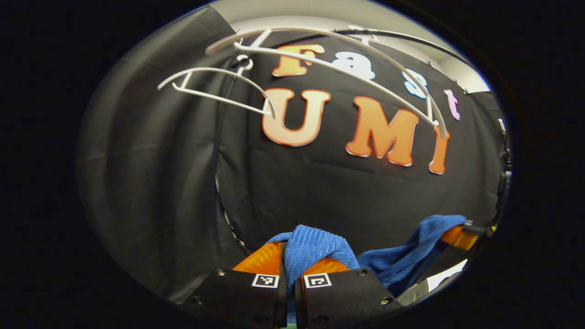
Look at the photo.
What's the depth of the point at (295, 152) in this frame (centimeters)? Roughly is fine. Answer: 65 centimeters
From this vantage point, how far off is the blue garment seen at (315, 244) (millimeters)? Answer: 99 millimeters
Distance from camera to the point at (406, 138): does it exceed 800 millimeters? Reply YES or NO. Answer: NO
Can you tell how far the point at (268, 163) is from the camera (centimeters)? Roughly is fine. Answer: 69 centimeters
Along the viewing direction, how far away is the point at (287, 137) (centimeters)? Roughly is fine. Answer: 65 centimeters
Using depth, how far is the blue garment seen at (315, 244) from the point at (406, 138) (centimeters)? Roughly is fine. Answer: 67 centimeters
